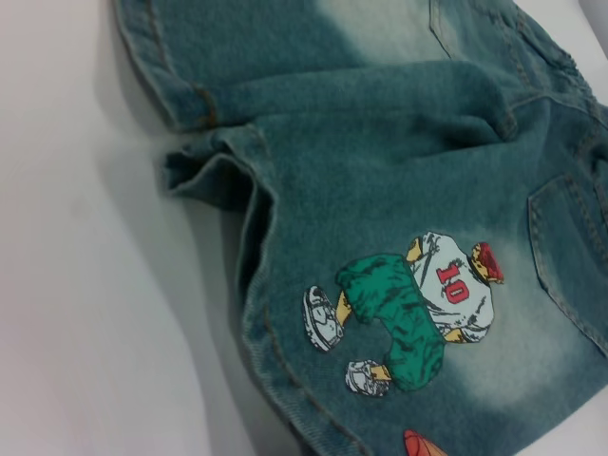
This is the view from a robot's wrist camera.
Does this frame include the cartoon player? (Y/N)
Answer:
Y
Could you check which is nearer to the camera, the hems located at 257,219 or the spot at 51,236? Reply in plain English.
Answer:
I'd say the spot at 51,236.
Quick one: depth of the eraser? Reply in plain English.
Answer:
There isn't an eraser in this view.
